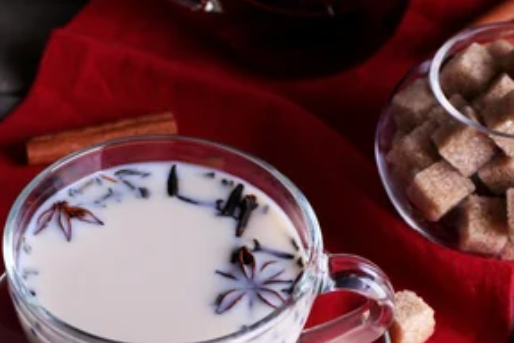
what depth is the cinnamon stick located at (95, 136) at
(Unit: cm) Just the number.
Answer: 79.7
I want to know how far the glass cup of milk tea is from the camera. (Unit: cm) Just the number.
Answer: 66.0
